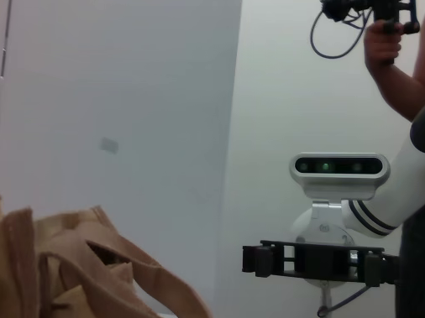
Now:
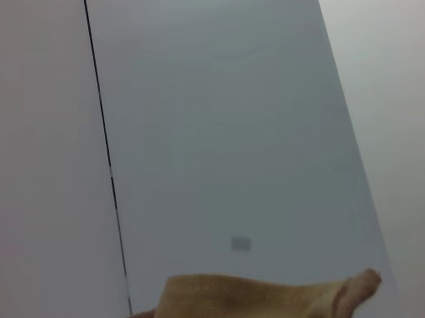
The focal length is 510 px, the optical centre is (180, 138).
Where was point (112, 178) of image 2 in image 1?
[8, 56]
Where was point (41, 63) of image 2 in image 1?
out of view
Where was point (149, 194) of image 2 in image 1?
[42, 83]
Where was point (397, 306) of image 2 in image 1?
[220, 231]
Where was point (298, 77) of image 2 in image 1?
[208, 24]
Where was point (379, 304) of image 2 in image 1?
[207, 226]
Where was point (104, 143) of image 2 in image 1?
[10, 20]
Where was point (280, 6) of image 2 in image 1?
out of view
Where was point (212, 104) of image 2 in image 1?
[126, 20]
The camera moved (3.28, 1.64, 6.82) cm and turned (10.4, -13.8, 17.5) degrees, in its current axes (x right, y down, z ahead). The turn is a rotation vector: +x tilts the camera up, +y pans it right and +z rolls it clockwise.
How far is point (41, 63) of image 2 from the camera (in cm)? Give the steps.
Same point in image 1: out of view, so can't triangulate
Depth ≈ 73.6 cm
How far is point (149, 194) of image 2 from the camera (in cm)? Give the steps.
Same point in image 1: (42, 83)
Lens distortion: small
Corrected for the turn = (42, 83) rotated by (-10.4, 13.8, -17.5) degrees = (171, 199)
Shift in x = 171 - 149 = 22 px
Pixels from centre = 171 - 180 = -9 px
Depth = (focal length × move right - pixels from centre × move ahead) / shift = (510 × 3.28 - (-9) × 6.82) / 22 = (1672.8 - (-61.38)) / 22 = 1734.18 / 22 = 78.8 cm
